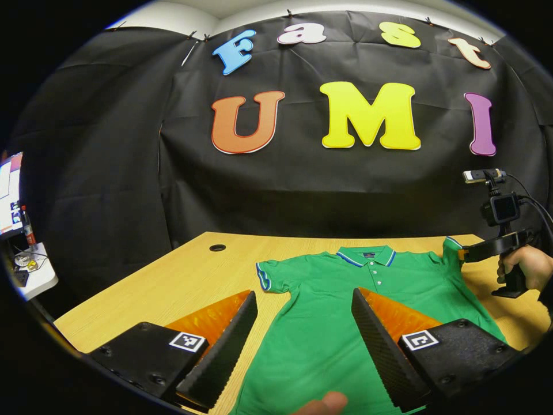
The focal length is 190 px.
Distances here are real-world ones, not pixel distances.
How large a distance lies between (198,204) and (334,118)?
26.35 inches

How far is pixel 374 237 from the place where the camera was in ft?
1.946

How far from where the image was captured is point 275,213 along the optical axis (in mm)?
688

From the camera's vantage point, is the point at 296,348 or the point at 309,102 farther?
the point at 309,102

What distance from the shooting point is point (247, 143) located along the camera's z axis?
25.92 inches

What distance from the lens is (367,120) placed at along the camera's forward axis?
51.2 centimetres

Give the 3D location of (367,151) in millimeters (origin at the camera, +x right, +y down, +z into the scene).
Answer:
(302, -221, 544)

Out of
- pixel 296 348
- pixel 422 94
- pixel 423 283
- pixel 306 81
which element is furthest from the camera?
pixel 306 81

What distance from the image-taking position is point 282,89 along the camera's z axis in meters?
0.595

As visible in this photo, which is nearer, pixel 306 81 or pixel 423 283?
pixel 423 283

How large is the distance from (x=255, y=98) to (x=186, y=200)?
0.563 metres

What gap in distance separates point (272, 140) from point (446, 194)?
0.687 m

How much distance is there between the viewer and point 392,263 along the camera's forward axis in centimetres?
37.1

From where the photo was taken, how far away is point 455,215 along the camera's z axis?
454 mm

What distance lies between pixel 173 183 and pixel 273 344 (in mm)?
788

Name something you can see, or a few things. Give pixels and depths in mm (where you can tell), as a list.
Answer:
- screen [19,230]
- sleeve [451,251]: 281 mm
- wooden table [186,271]: 428 mm
- green polo shirt [336,305]: 274 mm

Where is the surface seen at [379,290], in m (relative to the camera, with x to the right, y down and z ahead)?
(0.193, 0.188, 0.286)

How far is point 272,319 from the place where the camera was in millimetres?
263
